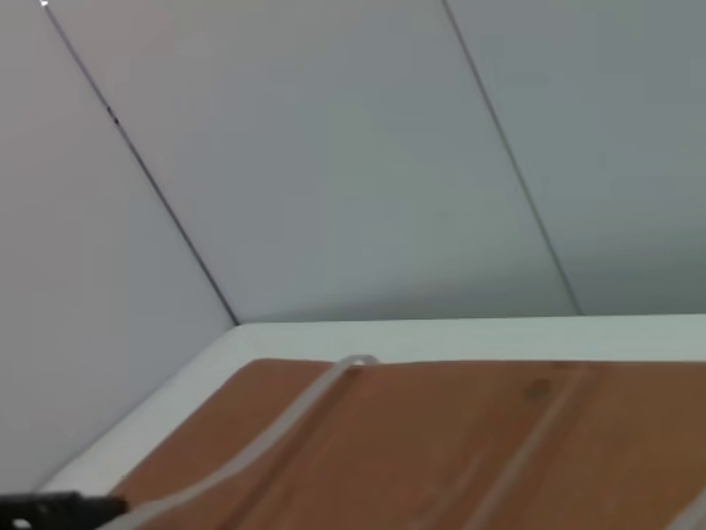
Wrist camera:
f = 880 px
Looking through the camera, pixel column 584, row 5 is about 55.4 centimetres away.
From the viewpoint of this photo, pixel column 289, row 203 is 82.6 centimetres away.
Pixel column 452, row 310 has a depth from the camera of 78.5 centimetres.
The straight-line distance between pixel column 590, row 184 and pixel column 680, row 40 is 12.8 centimetres.
